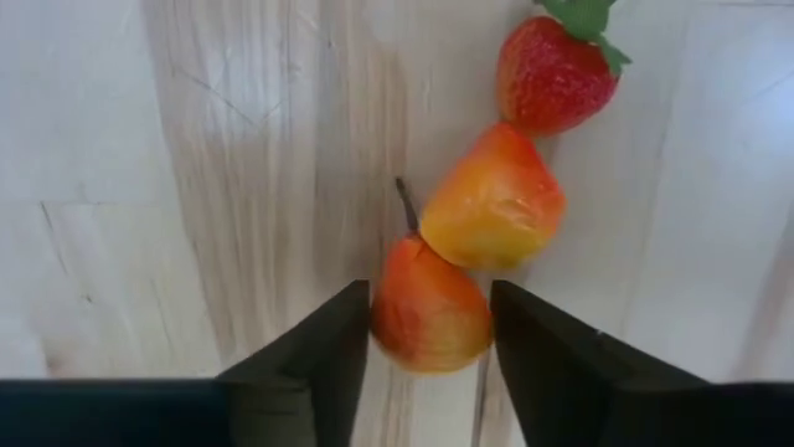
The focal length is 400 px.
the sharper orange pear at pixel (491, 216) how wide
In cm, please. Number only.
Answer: 3.0
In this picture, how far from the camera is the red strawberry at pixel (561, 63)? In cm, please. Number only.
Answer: 8.0
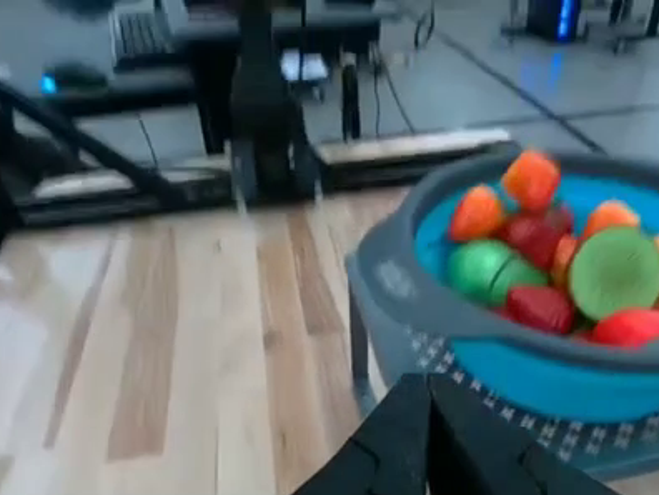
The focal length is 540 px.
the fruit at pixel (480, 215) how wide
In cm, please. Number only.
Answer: 3.1
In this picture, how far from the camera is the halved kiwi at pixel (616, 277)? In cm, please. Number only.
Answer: 27.6
